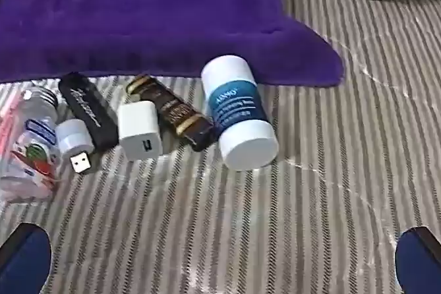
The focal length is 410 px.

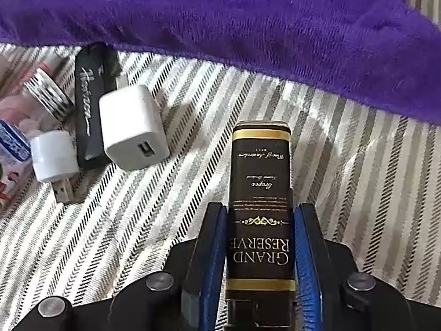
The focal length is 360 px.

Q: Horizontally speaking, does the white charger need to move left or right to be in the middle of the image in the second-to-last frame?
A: Right.
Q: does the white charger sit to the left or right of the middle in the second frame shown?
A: Left.
